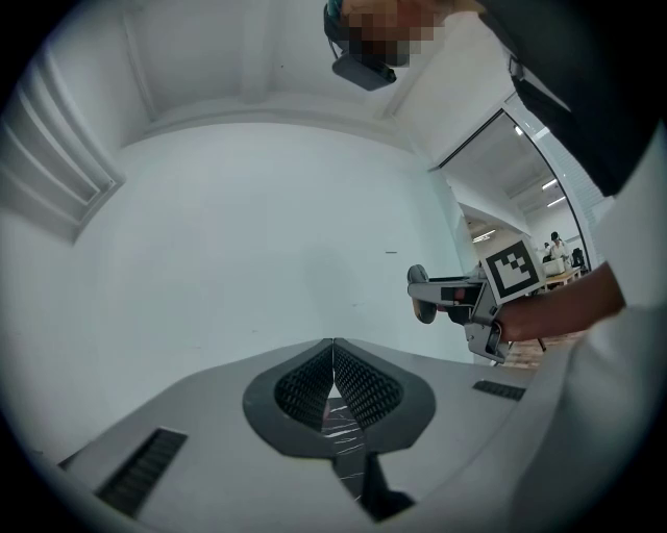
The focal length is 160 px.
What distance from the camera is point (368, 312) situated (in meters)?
0.776

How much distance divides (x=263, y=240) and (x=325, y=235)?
0.311 metres

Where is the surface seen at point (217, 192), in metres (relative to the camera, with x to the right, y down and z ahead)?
(-0.608, -0.391, 0.677)

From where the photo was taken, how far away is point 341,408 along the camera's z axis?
515 mm

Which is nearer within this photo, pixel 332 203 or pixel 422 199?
pixel 332 203

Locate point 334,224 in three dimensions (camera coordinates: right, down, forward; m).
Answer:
(0.008, -0.225, 0.834)

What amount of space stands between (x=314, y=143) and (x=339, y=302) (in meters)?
1.074

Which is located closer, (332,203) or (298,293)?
(298,293)

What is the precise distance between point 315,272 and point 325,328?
0.269 m

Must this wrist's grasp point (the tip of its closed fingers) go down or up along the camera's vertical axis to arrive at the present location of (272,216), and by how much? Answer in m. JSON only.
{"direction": "up", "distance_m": 0.304}

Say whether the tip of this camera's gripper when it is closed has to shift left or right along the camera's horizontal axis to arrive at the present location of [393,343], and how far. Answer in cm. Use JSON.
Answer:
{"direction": "right", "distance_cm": 32.4}

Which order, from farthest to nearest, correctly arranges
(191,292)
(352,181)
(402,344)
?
(352,181), (402,344), (191,292)

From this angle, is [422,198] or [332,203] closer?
[332,203]

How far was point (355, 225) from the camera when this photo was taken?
0.873m

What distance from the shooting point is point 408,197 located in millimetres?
1080

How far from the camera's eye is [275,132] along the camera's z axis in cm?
87.0

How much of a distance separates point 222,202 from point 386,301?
39.73 inches

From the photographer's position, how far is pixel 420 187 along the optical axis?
1.172 metres

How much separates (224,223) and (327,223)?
523mm

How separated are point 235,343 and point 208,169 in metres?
0.944

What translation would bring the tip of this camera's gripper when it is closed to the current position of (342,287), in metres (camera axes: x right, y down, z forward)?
(0.040, 0.056, 0.657)

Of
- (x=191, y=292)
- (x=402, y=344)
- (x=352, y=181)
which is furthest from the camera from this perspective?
(x=352, y=181)

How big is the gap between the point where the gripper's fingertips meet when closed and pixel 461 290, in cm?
18.1

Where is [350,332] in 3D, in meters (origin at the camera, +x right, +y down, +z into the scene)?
(0.088, 0.326, 0.726)

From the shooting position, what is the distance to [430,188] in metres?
1.228

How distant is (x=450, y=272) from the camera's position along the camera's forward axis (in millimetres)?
1048

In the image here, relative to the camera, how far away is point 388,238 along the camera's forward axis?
3.021 feet
